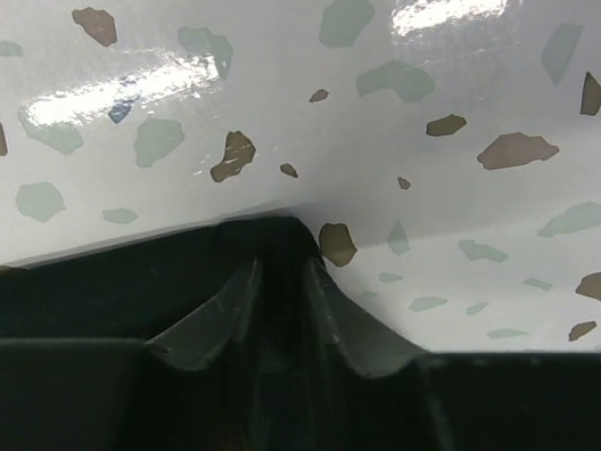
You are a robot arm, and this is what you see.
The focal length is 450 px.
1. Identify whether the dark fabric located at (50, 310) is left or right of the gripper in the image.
left
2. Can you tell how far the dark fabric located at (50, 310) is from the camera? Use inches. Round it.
7 in
